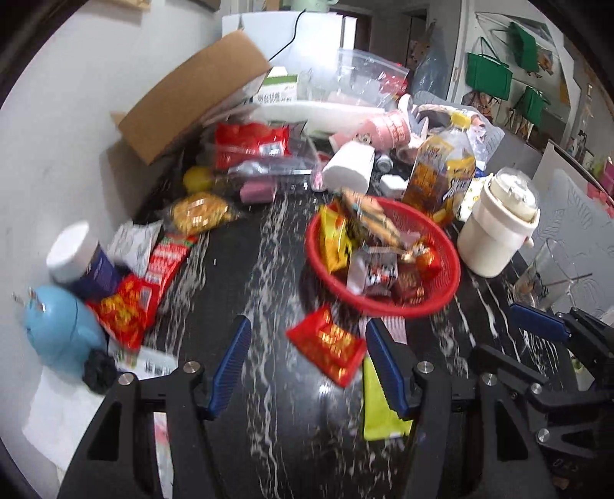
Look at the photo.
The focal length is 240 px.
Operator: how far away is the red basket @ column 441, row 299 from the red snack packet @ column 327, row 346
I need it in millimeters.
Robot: 119 millimeters.
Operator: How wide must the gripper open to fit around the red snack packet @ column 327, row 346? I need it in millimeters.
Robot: 44 millimeters.
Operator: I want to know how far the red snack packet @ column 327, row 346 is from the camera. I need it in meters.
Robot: 0.203 meters.
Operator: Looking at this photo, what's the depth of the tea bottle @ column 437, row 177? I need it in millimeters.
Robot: 275 millimeters.
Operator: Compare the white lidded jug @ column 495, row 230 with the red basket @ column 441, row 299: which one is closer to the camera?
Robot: The red basket.
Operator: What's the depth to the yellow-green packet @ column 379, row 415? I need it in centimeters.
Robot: 17.3 centimeters.
